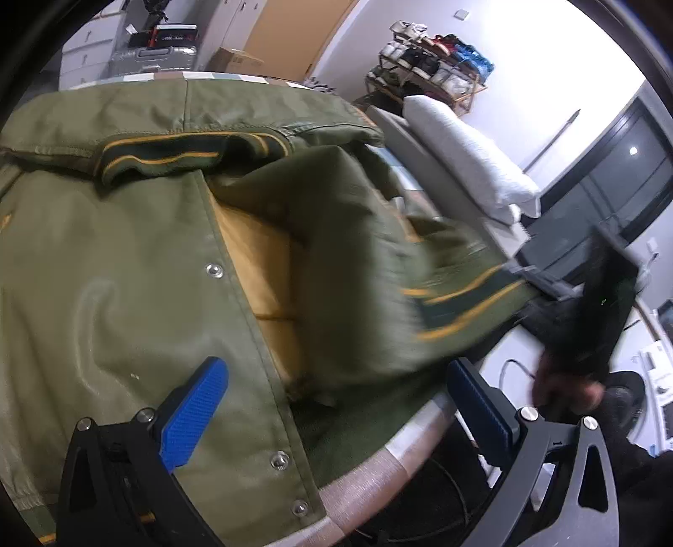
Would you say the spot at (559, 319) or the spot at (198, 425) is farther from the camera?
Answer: The spot at (559, 319).
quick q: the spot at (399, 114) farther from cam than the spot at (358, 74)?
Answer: No.
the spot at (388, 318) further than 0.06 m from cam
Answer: Yes.
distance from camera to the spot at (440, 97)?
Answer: 0.993 m.
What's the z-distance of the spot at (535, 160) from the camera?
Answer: 0.909 m.
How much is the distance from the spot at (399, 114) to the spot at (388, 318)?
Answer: 1.511 m.
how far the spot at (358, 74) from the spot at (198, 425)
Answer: 2.196 m.
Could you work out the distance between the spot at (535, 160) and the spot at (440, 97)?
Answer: 0.577 m.
